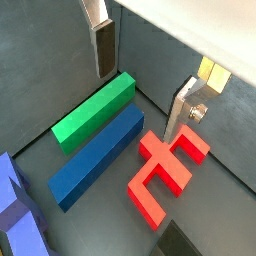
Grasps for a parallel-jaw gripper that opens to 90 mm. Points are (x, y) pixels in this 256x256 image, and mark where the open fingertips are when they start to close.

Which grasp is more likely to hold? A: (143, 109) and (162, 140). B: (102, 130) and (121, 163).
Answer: B

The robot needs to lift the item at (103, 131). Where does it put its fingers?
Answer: [[85, 144], [105, 184]]

